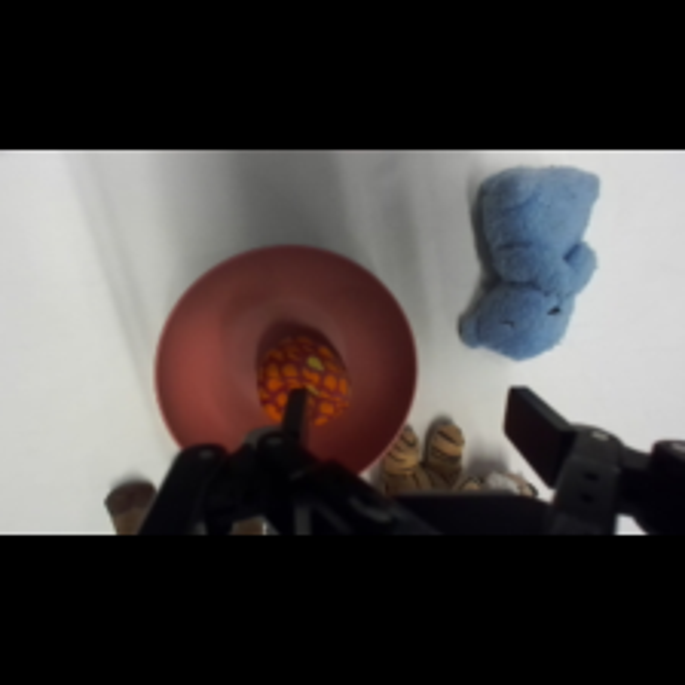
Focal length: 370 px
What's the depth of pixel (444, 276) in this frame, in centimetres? That's 31.4 centimetres.
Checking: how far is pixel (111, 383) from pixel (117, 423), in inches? 1.3 inches or so.
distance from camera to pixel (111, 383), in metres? About 0.295 metres.
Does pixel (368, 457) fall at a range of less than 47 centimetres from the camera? Yes.
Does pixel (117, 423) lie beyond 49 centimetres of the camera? No.
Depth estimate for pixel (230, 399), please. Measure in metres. Pixel (230, 399) sits about 0.302 metres away.
